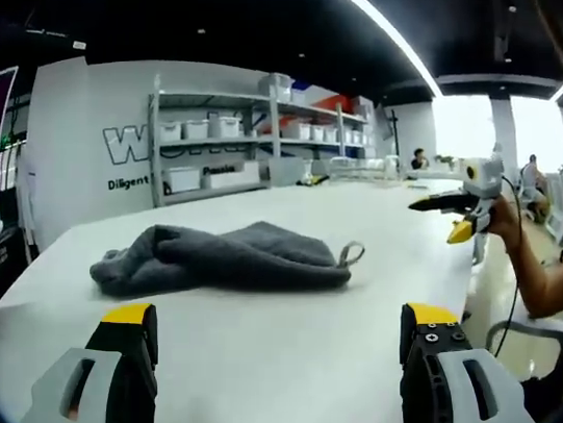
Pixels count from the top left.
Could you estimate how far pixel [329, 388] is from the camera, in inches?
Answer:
4.6 inches.
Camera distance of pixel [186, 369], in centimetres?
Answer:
13.3 centimetres.
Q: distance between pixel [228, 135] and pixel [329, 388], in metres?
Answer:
2.551 metres.
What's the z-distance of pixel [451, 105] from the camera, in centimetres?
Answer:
379.6 centimetres.
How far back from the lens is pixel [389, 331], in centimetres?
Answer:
16.2 centimetres.
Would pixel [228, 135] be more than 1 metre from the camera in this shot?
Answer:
Yes.
